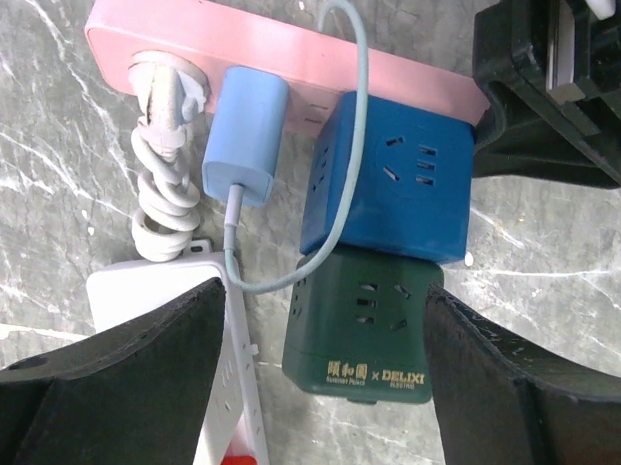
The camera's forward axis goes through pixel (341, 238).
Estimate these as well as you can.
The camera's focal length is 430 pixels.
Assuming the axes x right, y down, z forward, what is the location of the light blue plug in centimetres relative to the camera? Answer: [-3.8, -3.2, 16.3]
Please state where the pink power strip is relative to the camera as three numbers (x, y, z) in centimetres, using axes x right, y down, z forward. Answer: [-4.9, -8.1, 17.2]
